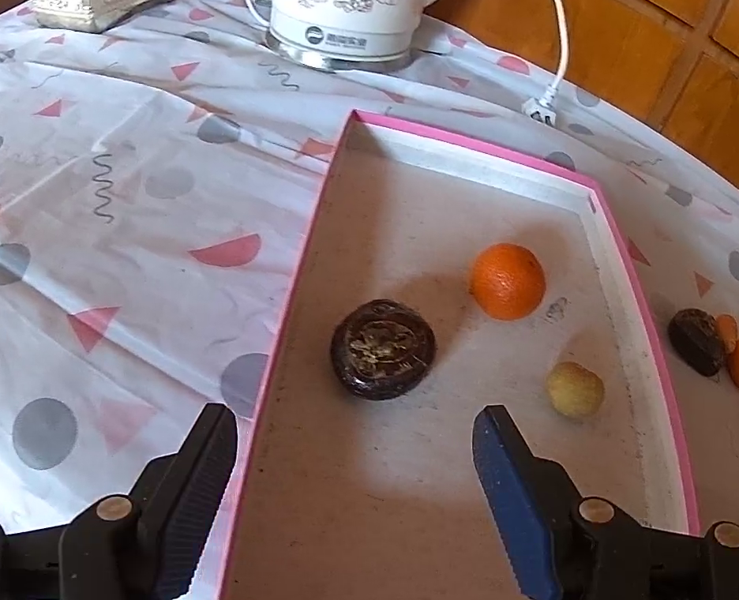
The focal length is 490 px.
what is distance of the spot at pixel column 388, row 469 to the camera 7.2 inches
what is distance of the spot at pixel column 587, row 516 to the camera 2.8 inches
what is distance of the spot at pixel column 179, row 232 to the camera 9.7 inches
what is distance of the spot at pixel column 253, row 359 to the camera 8.0 inches
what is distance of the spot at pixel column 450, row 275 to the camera 10.3 inches
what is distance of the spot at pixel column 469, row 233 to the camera 11.4 inches
